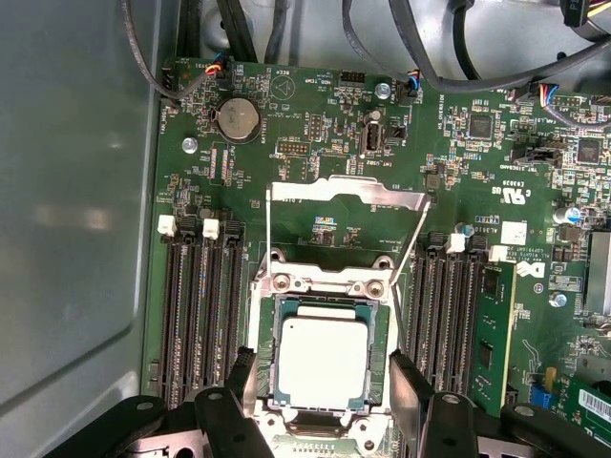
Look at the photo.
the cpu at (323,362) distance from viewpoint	7.3 in
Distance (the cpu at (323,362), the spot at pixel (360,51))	5.5 in
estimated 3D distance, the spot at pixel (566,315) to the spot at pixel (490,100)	4.7 in
